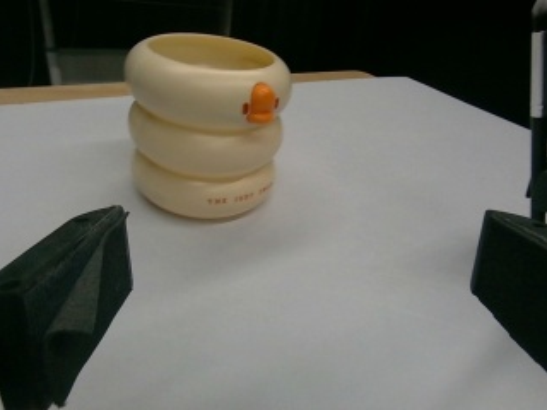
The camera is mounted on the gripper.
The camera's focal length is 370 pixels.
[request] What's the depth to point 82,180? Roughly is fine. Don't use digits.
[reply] twenty-six centimetres
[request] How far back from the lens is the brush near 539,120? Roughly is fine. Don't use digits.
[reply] eighteen centimetres
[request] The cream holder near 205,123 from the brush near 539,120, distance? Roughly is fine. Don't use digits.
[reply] seventeen centimetres
